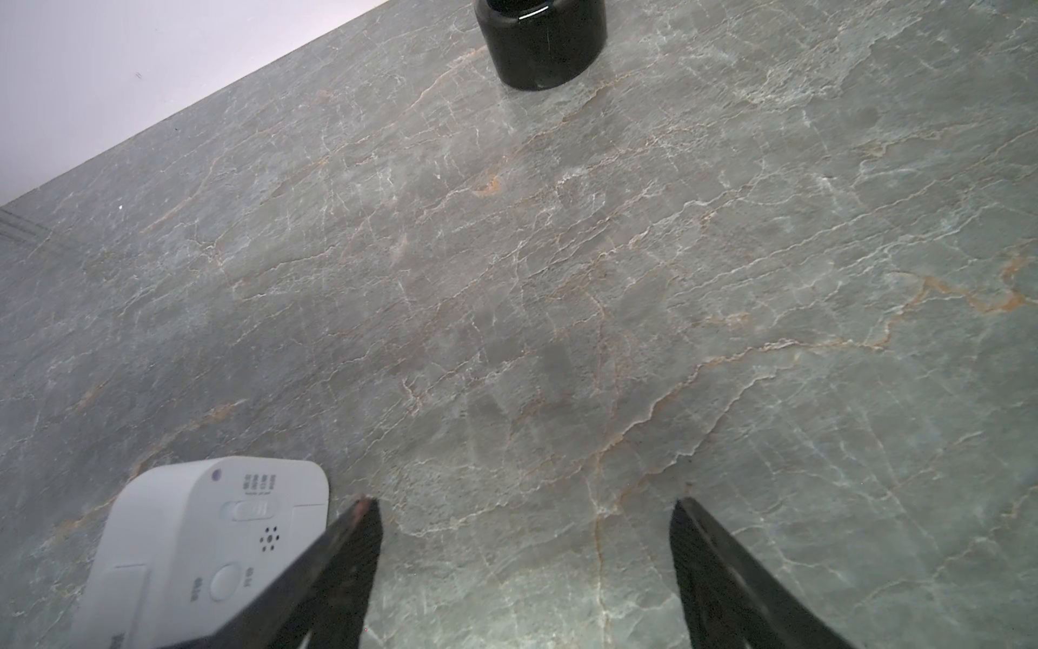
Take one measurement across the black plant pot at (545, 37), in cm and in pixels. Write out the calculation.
Real span ≈ 8.5 cm
Edge pixels: (487, 44), (603, 44)
Span in pixels = 603 - 487 = 116 px
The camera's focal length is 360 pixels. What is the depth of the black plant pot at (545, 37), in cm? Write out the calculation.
Distance = focal length * real span / span in pixels = 360 * 8.5 / 116 = 26.4 cm
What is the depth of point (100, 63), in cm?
43.1
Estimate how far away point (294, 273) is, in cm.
28.7
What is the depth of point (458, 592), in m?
0.169
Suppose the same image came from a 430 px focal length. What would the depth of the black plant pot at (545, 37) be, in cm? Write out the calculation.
Distance = focal length * real span / span in pixels = 430 * 8.5 / 116 = 31.5 cm
